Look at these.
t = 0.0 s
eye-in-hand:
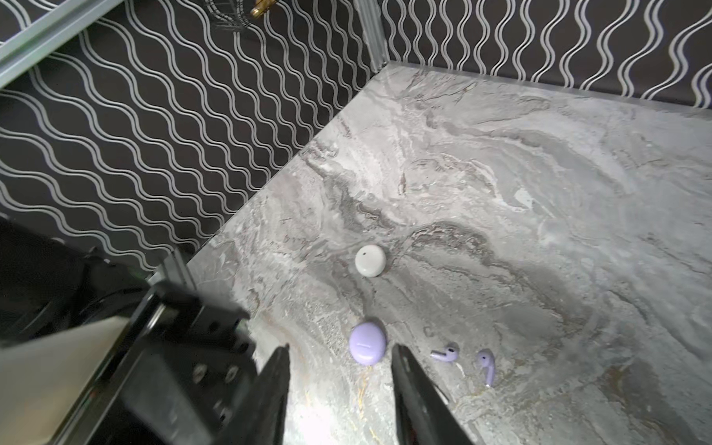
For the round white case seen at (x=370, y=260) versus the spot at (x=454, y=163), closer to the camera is the round white case seen at (x=370, y=260).
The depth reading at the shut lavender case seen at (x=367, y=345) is 13.9 inches.
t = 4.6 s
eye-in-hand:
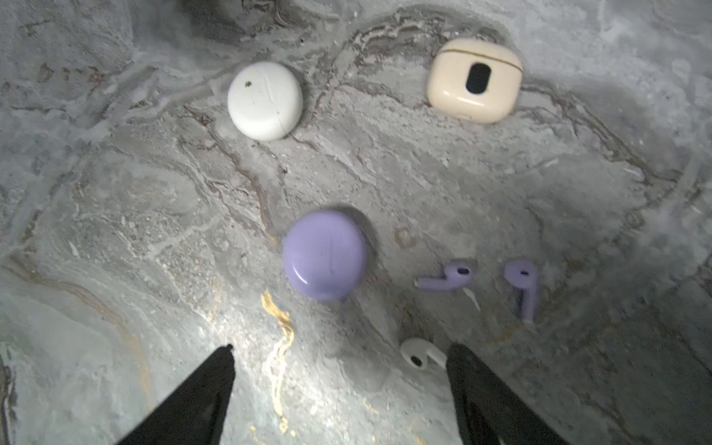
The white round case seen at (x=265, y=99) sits 6.3 inches from the camera.
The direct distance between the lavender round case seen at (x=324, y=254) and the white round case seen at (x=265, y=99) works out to 3.9 inches.
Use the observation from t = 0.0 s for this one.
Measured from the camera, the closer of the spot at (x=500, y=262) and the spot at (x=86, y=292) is the spot at (x=86, y=292).
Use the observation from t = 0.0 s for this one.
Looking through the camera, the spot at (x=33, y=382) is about 3.6 inches away.
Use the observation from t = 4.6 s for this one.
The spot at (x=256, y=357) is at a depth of 6.3 inches.
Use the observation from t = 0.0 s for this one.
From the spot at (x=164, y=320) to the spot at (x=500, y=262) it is 14.9 inches.
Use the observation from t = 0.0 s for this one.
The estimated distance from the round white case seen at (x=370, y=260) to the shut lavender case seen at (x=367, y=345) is 4.4 inches.
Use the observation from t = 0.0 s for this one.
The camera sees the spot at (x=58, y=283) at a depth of 5.7 inches.
